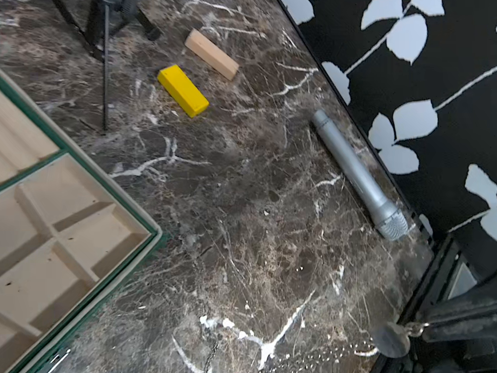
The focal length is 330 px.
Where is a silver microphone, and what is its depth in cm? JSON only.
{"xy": [390, 222], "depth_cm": 52.8}
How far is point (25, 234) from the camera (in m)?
0.221
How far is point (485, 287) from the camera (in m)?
0.139
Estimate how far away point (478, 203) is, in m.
0.674
